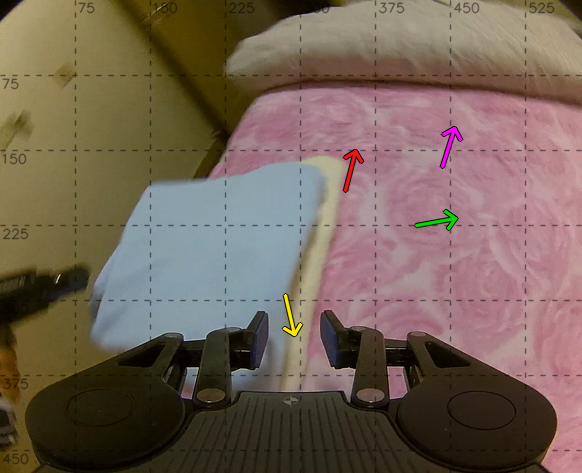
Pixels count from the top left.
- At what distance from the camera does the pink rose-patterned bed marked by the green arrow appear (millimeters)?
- 277 mm
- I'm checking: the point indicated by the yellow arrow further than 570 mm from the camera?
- No
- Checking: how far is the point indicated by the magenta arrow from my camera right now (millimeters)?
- 340 mm
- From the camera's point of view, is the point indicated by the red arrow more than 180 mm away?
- Yes
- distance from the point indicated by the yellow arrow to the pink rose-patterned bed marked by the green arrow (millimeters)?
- 231 mm
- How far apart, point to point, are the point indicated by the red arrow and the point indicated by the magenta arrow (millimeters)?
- 178 mm
